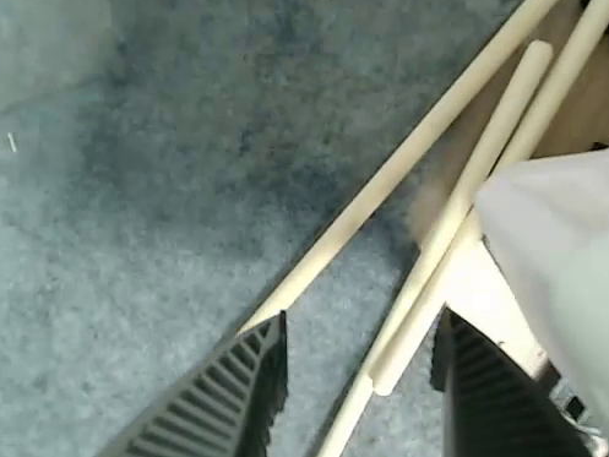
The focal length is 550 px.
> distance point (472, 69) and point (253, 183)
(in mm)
about 57 mm
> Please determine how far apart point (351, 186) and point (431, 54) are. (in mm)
about 36 mm
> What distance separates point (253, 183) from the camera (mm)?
about 135 mm
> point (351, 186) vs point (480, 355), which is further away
point (351, 186)
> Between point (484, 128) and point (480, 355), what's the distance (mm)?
about 55 mm
